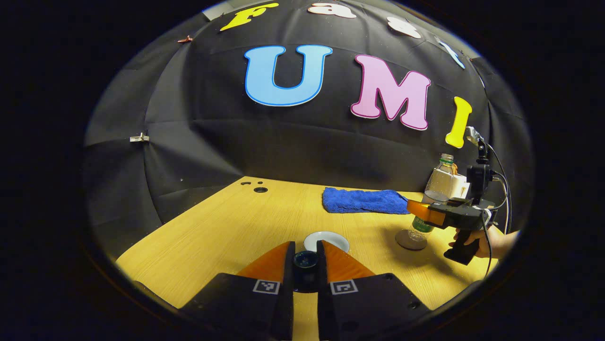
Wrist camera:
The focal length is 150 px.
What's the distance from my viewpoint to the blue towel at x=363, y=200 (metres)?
Approx. 0.486m

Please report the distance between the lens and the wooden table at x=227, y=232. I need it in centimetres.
Approx. 30.0cm

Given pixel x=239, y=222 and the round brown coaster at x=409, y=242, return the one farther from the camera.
Pixel x=239, y=222

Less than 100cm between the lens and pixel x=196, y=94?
Yes

